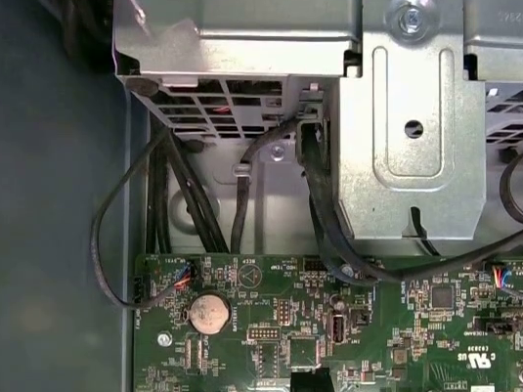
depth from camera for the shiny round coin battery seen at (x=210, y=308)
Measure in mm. 196 mm
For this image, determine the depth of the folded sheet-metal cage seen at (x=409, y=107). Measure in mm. 125 mm
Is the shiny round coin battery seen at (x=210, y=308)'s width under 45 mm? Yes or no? Yes
